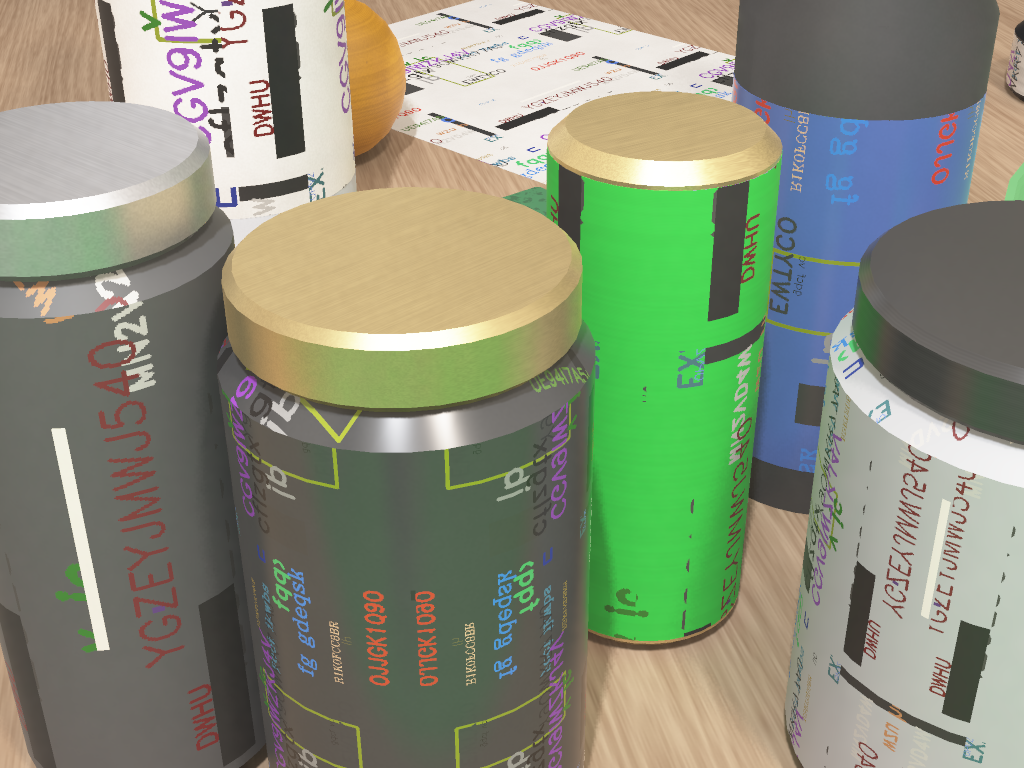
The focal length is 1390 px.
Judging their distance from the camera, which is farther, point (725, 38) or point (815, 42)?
point (725, 38)

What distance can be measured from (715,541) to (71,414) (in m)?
0.163

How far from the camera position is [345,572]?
248 mm

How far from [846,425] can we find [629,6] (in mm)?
650

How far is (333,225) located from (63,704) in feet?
0.396

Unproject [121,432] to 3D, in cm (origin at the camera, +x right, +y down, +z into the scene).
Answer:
(-7.4, 0.9, 26.3)

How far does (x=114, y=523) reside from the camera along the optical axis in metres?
0.272

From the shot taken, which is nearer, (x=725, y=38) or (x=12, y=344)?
(x=12, y=344)

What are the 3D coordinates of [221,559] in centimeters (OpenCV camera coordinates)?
(-6.1, 3.7, 29.2)

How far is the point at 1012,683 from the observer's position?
0.866ft

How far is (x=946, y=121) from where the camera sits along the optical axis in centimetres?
35.3

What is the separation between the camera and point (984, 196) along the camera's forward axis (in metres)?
0.614

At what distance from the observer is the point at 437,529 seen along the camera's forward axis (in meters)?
0.242

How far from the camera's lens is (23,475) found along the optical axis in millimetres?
266

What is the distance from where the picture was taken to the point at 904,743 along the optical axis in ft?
0.932

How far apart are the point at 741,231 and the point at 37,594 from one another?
16.6cm

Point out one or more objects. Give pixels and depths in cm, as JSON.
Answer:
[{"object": "jar", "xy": [413, 479], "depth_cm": 23.6}]
